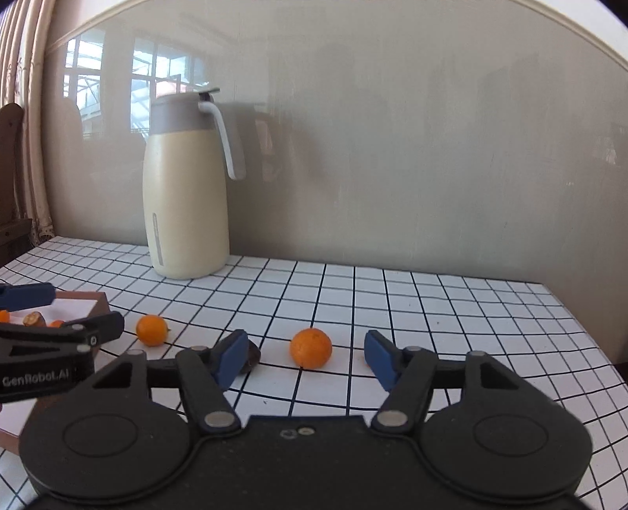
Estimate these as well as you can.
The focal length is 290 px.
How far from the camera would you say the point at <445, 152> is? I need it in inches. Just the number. 16.2
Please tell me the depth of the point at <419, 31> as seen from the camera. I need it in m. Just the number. 0.332
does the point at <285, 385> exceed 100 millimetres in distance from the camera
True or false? true
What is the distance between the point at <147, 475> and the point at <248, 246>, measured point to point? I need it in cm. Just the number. 50.6
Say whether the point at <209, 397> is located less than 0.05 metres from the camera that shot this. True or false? false
